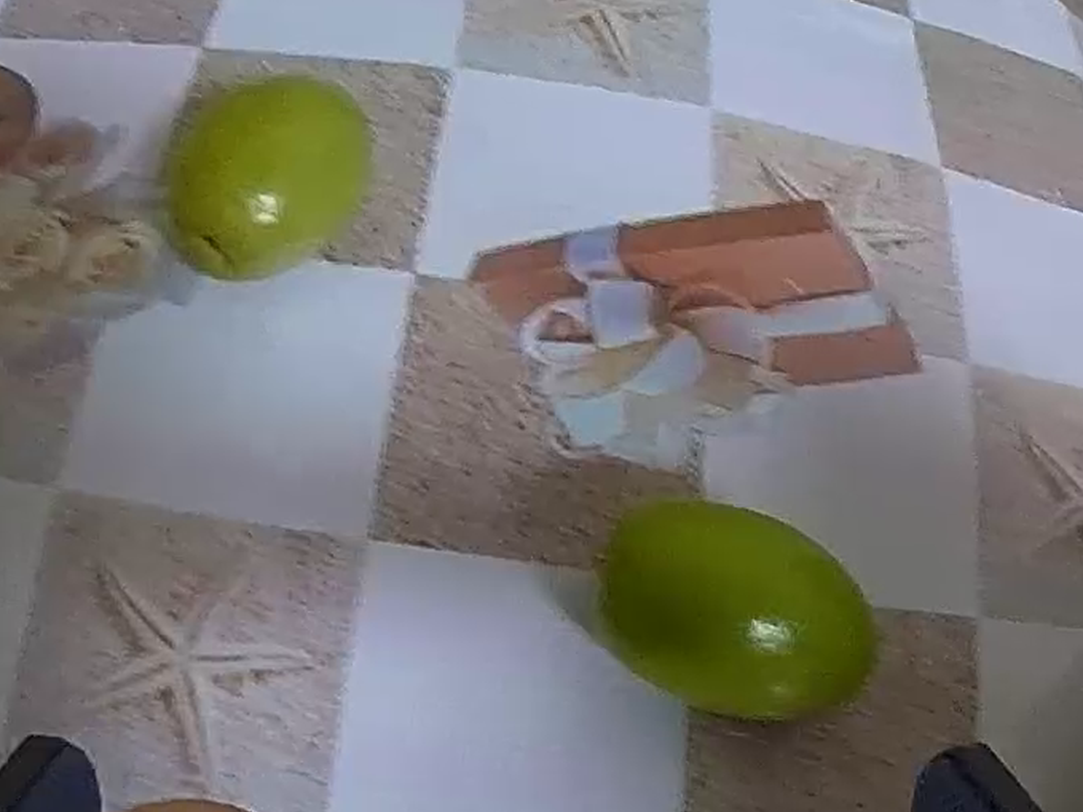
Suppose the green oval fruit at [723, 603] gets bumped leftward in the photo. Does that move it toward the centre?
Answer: Yes
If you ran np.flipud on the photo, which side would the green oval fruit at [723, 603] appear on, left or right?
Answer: Right
